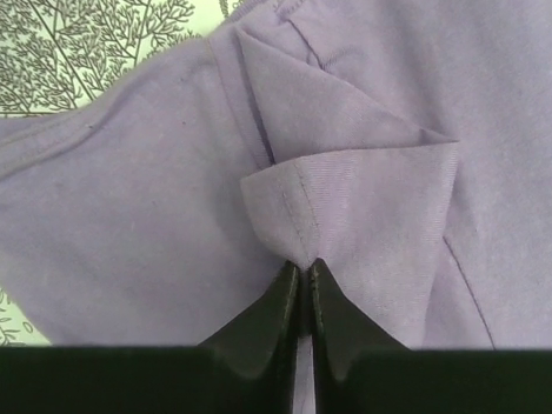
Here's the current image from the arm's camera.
<question>I want to know how far the surface at <203, 60> is from the camera.</question>
<answer>16.2 cm</answer>
<question>Depth reading at the surface at <219, 158>?</question>
<answer>16.9 cm</answer>
<question>What's the depth to the surface at <479, 285>?</question>
<answer>16.3 cm</answer>
<question>What distance is there between the surface at <479, 285> and the surface at <497, 247>?</question>
<answer>1.5 cm</answer>
<question>how far the surface at <114, 171> from the surface at <219, 158></question>
<answer>3.9 cm</answer>
<question>Distance from camera to the surface at <72, 74>: does it exceed 30 cm?</question>
<answer>No</answer>
<question>Estimate, in the real 3D scene, the distance from the surface at <72, 74> to the surface at <203, 60>.</question>
<answer>5.5 cm</answer>
